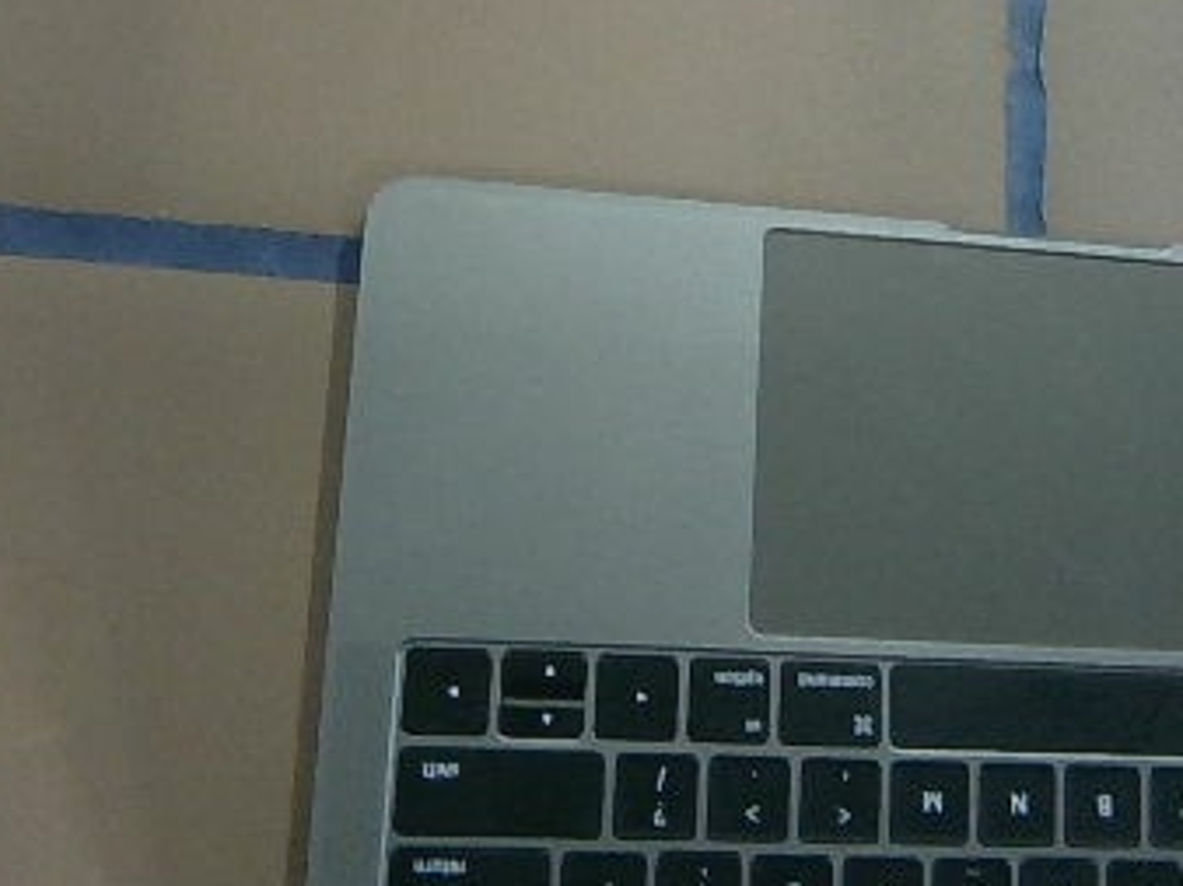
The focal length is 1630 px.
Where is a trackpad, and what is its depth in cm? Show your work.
Location: (1051, 439)
Opposite edges: (1046, 646), (1062, 254)
Size in the image = √((1062 − 1046)² + (646 − 254)²) = 392 px
True size ≈ 8.5 cm
Depth = focal length × true size / size in the image = 1630 × 8.5 / 392 = 35.3 cm
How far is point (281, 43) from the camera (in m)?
0.349
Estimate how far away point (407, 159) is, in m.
0.350
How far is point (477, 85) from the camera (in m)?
0.356
